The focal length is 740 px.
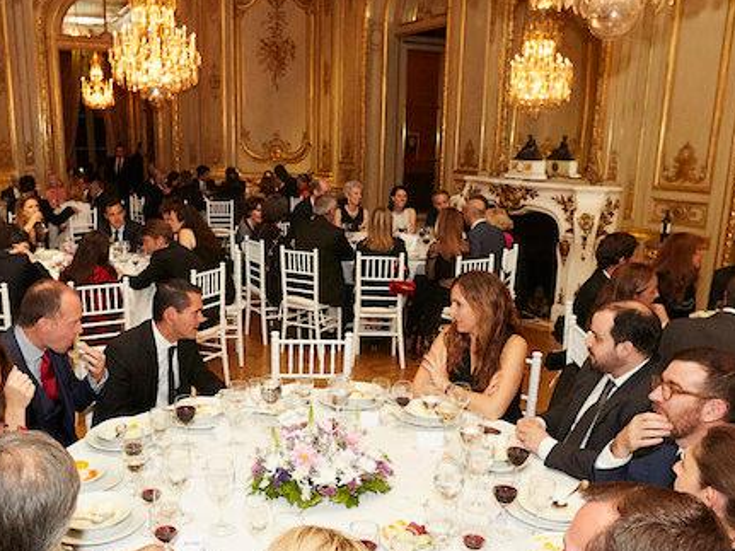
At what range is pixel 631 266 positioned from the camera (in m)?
3.78

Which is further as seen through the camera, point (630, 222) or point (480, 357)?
point (630, 222)

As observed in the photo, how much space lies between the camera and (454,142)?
9.51 metres

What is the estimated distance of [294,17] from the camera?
492 inches

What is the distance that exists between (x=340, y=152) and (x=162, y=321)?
8.96 meters

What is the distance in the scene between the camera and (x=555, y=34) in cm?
871

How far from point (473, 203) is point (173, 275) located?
2.95m

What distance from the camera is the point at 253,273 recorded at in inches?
300

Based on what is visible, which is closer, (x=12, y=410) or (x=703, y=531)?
(x=703, y=531)

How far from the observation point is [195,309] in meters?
3.38

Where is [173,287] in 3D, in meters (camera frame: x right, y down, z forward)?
(-0.91, 0.06, 3.40)

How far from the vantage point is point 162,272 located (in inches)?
212

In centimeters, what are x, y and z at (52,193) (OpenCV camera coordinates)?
(-407, -105, 934)

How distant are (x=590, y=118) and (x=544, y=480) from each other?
7463mm

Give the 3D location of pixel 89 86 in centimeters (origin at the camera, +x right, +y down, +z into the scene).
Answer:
(-423, -286, 1119)

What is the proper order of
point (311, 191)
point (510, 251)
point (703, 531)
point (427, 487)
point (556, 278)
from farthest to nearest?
point (311, 191)
point (556, 278)
point (510, 251)
point (427, 487)
point (703, 531)

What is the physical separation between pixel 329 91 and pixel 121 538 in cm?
1098

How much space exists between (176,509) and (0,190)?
10.2 meters

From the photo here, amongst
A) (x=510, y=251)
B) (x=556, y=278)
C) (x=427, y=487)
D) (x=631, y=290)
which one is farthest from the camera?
(x=556, y=278)

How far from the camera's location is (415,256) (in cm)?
705

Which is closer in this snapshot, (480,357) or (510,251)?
(480,357)

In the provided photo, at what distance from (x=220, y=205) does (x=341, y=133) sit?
2682 millimetres

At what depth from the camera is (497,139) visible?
29.1 feet
